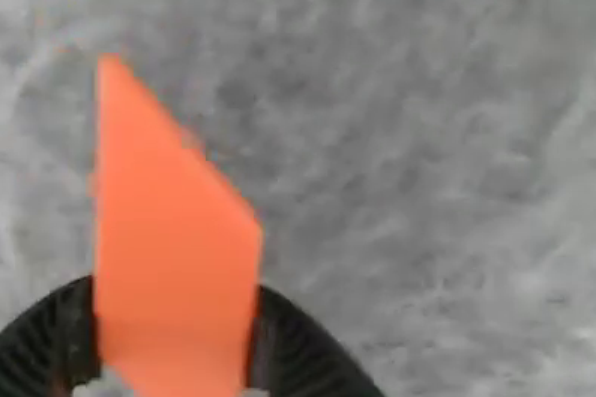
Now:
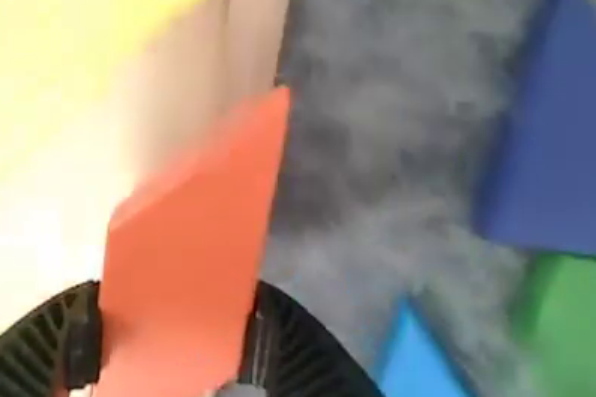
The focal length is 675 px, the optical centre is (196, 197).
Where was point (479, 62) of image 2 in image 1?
out of view
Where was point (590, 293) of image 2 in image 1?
out of view
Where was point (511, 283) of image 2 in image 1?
out of view
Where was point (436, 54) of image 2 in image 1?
out of view
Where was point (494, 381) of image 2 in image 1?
out of view
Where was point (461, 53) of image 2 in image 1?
out of view
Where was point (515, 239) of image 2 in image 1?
out of view
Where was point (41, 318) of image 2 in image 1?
on the gripper
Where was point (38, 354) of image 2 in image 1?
on the gripper
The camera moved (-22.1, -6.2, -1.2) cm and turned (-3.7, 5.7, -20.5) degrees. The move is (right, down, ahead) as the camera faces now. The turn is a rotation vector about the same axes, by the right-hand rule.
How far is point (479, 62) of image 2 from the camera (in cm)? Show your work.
Same point in image 1: out of view, so can't triangulate
Depth by eye ≈ 12.7 cm
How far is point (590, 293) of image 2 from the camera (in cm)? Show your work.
Same point in image 1: out of view, so can't triangulate
Depth by eye ≈ 13.3 cm
